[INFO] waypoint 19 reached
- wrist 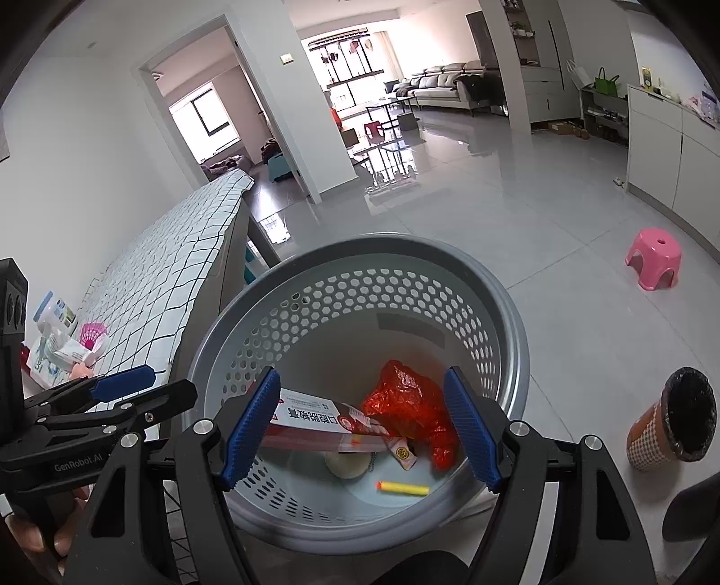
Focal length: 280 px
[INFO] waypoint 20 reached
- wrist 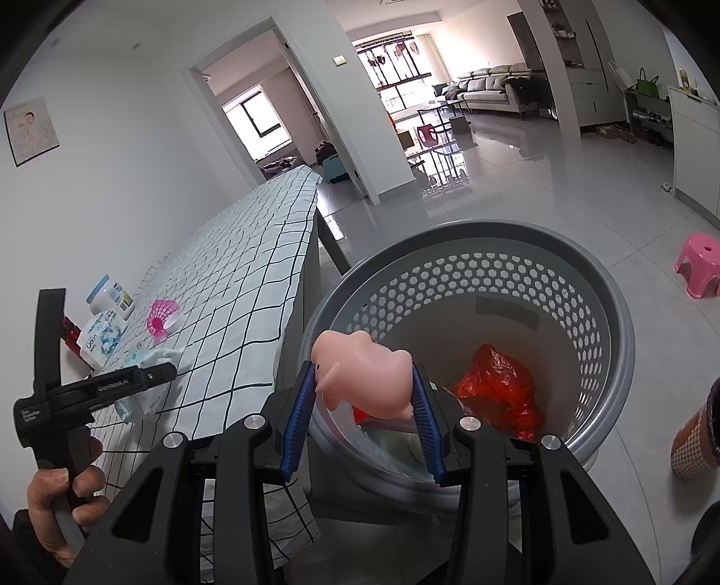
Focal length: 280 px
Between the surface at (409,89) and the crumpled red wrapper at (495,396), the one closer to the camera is the crumpled red wrapper at (495,396).
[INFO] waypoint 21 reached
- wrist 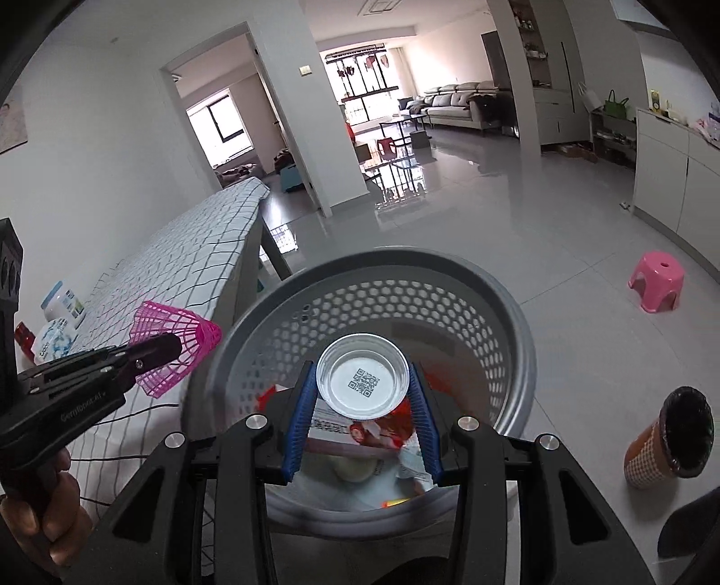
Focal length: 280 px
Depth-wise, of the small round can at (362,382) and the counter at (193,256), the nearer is the small round can.
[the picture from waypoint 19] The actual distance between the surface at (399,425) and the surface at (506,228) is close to 134 centimetres.
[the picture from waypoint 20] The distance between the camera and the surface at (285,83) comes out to 424 centimetres.
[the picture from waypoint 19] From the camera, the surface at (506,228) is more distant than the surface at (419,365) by 97 centimetres.
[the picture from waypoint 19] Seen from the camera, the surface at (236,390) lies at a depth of 25 centimetres.
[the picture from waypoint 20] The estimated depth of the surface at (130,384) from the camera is 15 centimetres.
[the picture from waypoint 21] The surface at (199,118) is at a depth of 420 centimetres.
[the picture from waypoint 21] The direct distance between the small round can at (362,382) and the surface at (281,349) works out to 20 centimetres.
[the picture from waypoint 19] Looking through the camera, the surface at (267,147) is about 330 centimetres away.
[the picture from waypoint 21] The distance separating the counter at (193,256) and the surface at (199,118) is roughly 641 centimetres.
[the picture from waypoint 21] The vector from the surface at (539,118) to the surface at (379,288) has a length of 332 centimetres.
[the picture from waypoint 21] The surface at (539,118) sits 203 centimetres from the camera.
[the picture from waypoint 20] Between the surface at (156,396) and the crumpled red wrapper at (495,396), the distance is 40 centimetres.
